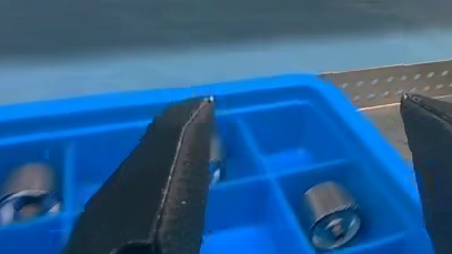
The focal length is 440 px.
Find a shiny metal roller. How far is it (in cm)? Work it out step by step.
Location: (334, 216)
Endpoints: (308, 220), (358, 208)
Span in the image = √((358 − 308)² + (220 − 208)²) = 51 px
Physical span ≈ 2.9 cm
Distance from the camera = focal length × physical span / span in the image = 440 × 2.9 / 51 = 25.0 cm
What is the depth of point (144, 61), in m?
0.411
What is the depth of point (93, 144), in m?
0.242
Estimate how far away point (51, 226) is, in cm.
19.7
